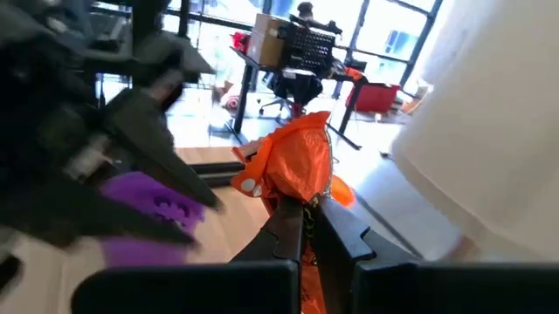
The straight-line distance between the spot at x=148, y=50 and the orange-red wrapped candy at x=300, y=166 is 14 cm.
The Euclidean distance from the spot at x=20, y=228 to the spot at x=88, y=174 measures 5 cm.
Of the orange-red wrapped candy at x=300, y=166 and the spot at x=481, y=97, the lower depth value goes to the orange-red wrapped candy at x=300, y=166.
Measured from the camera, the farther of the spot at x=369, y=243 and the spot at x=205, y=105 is the spot at x=205, y=105.
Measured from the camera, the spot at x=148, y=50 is 18 cm away.
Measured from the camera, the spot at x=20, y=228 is 12 cm away.
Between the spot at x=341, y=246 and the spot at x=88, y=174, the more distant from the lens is the spot at x=88, y=174.
